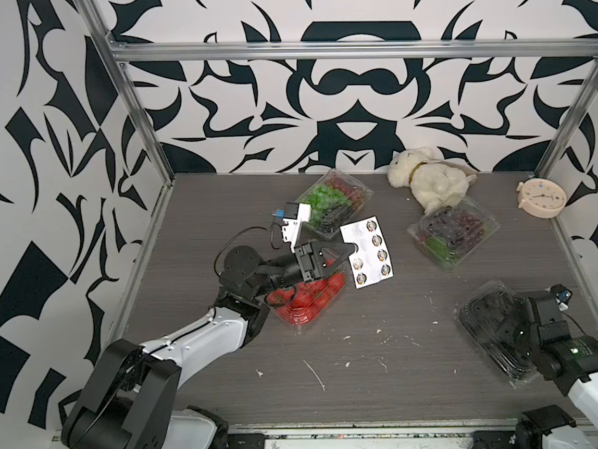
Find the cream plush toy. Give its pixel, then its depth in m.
(436, 181), 1.063 m
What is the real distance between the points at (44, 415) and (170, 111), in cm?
75.8
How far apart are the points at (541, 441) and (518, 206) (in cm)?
66.4
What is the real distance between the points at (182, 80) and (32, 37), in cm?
33.1
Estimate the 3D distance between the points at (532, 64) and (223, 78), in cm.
78.4
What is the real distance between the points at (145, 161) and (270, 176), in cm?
36.3
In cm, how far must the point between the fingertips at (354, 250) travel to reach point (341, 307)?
28.8
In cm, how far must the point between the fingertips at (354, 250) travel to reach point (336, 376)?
32.0
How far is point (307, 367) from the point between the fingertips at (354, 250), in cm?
32.3
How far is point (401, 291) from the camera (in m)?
0.979
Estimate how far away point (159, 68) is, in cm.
100.2
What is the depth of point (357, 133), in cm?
115.9
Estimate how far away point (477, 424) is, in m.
0.810
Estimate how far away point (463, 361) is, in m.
0.870
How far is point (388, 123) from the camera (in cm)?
113.4
